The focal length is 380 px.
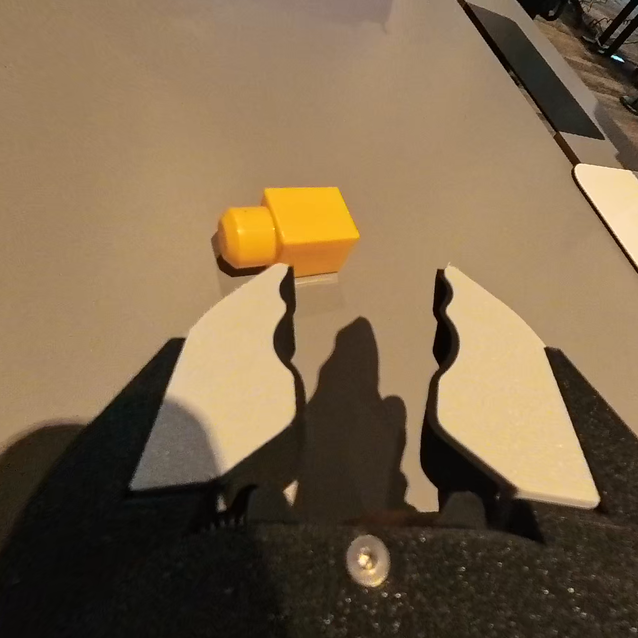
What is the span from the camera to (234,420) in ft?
0.245

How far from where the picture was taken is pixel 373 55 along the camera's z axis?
0.322 meters

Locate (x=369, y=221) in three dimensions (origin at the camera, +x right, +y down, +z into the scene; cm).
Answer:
(3.3, -6.1, 22.8)

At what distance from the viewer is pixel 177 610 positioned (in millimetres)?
49

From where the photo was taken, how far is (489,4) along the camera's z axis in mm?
503

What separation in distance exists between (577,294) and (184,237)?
10.33 inches

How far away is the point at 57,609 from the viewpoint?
54 millimetres

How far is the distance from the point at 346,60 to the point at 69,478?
34.6 cm

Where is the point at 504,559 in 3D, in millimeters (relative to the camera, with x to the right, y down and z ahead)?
(24, 30, 48)

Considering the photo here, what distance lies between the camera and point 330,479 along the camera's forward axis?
157mm

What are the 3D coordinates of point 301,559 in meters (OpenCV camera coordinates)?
(-0.001, 0.030, 0.051)

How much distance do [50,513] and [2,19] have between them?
0.271 metres

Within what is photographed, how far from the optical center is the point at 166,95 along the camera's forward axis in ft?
0.738

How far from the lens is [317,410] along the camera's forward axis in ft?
0.550

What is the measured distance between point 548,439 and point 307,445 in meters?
0.109

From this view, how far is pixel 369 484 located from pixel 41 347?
0.133m

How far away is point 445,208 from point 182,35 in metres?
0.210

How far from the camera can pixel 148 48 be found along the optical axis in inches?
9.39
